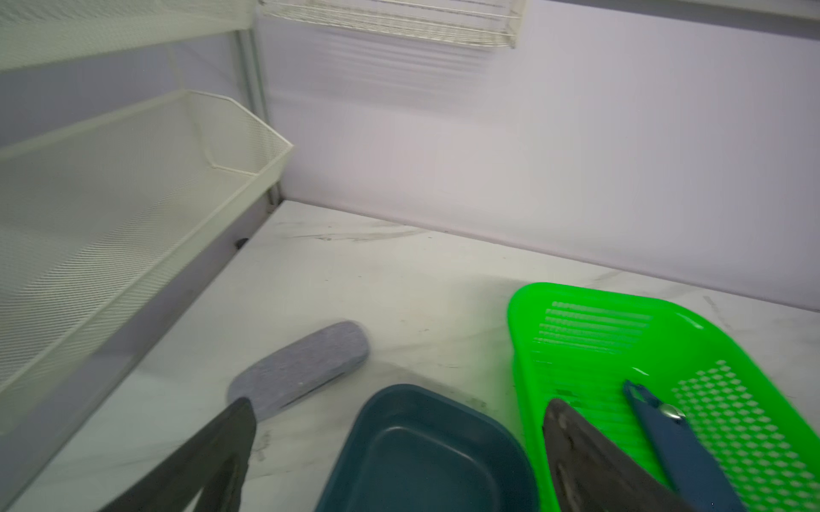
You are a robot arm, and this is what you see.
What distance along the pointing axis separates the jaws from the teal tray @ (426,461)?
A. 8.9 inches
B. 2.2 inches
C. 1.1 inches
D. 4.5 inches
D.
need to line the fingers up with the teal tray @ (426,461), which way, left or right?
A. right
B. left
A.
How far above or below the gripper's pointing line is the teal tray @ (426,461) in the wrist camera image?
A. down: 8.8 inches
B. up: 8.8 inches
A.
